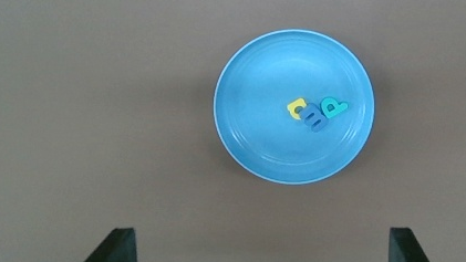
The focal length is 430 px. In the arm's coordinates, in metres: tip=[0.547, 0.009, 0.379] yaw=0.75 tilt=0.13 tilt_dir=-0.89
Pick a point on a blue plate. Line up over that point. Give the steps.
Blue plate: pixel (286, 65)
Where the gripper would land: (285, 60)
Offset right in the image ≈ 0.001 m
Offset up in the image ≈ -0.008 m
Image right, in the arm's axes = (cos(yaw), sin(yaw)) = (cos(0.75), sin(0.75)) = (0.732, 0.682)
Image up, in the arm's axes = (-sin(yaw), cos(yaw)) = (-0.682, 0.732)
Move = offset right × image right + offset up × image up = 0.001 × (0.732, 0.682) + (-0.008) × (-0.682, 0.732) = (0.006, -0.005) m
Target = tip + move = (0.547, 0.009) + (0.006, -0.005) = (0.553, 0.004) m
Length of the move = √(0.006² + (-0.005)²) = 0.008 m
Lined up to begin with (within 0.02 m)? 0.008 < 0.02, so yes
